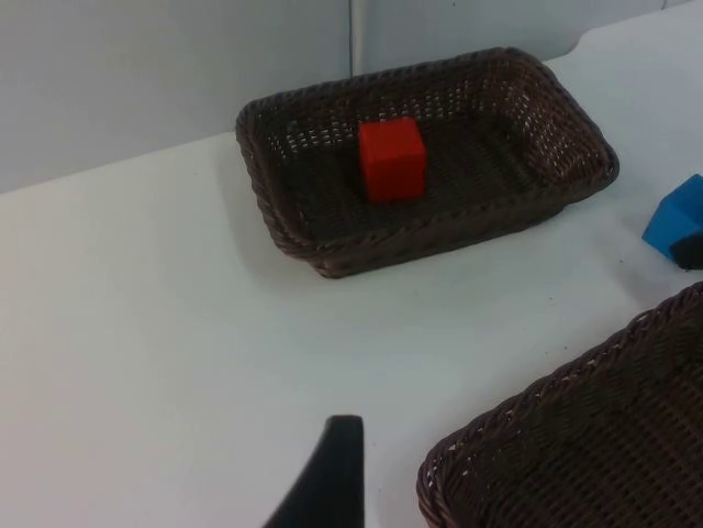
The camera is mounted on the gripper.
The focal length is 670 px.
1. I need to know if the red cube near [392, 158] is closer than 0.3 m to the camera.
no
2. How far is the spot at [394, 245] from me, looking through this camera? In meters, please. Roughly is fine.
0.52 m
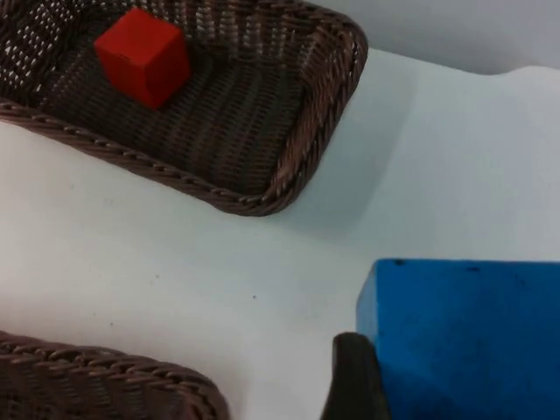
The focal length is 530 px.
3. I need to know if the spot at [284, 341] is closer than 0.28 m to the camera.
no
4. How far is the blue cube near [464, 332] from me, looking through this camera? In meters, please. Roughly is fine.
0.10 m
